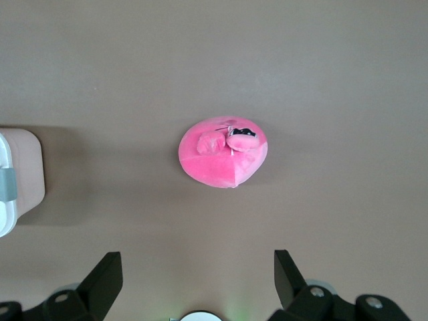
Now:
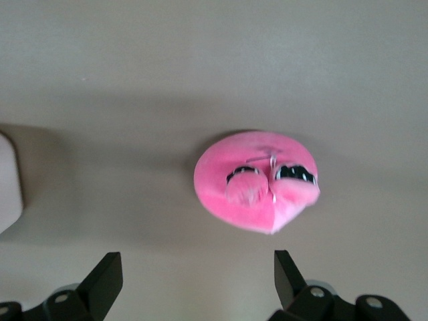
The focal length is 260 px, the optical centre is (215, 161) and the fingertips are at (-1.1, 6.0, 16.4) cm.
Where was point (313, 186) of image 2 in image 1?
[254, 137]
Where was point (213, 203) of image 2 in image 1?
[192, 164]
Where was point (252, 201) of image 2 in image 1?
[213, 147]
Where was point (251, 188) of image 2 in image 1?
[212, 138]
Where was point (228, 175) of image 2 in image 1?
[199, 137]
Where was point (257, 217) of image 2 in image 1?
[222, 169]
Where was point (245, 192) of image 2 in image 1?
[208, 142]
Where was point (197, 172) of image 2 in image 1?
[180, 146]
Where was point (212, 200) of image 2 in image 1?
[191, 162]
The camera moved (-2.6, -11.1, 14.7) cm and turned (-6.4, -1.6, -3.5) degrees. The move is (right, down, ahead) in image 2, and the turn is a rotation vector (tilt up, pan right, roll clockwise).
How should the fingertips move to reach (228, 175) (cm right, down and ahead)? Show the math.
Same point in image 1: (199, 137)
Lens distortion: small
With the camera's turn undone = (199, 137) rotated by (6.4, 1.6, 3.5) degrees = (208, 107)
Parallax in y = 107 − 175 = -68 px
Pixels from centre = 107 − 161 = -54 px
Depth = (focal length × move down − pixels from centre × move ahead) ÷ parallax = (260 × (-11.1) − (-54) × 14.7) ÷ (-68) = (-2886 − (-793.8)) ÷ (-68) = -2092.2 ÷ (-68) = 30.8 cm
Right of the camera = (x − centre x) × depth ÷ focal length = (228 − 215) × 30.8 ÷ 260 = 1.5 cm
Down from the camera = (y − centre y) × depth ÷ focal length = (175 − 161) × 30.8 ÷ 260 = 1.7 cm
Offset = (right, down, depth) − fingertips = (1.5, 1.7, 30.8) − (-1.1, 6.0, 16.4) = (2.6, -4.3, 14.4) cm
Would the fingertips close on that exact spot? no
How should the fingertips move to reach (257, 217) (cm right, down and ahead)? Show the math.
Same point in image 1: (222, 169)
Lens distortion: small
With the camera's turn undone = (222, 169) rotated by (6.4, 1.6, 3.5) degrees = (230, 141)
Parallax in y = 141 − 217 = -76 px
Pixels from centre = 141 − 161 = -20 px
Depth = (focal length × move down − pixels from centre × move ahead) ÷ parallax = (260 × (-11.1) − (-20) × 14.7) ÷ (-76) = (-2886 − (-294)) ÷ (-76) = -2592 ÷ (-76) = 34.1 cm
Right of the camera = (x − centre x) × depth ÷ focal length = (257 − 215) × 34.1 ÷ 260 = 5.5 cm
Down from the camera = (y − centre y) × depth ÷ focal length = (217 − 161) × 34.1 ÷ 260 = 7.3 cm
Offset = (right, down, depth) − fingertips = (5.5, 7.3, 34.1) − (-1.1, 6.0, 16.4) = (6.6, 1.3, 17.7) cm
Would the fingertips close on that exact spot? no
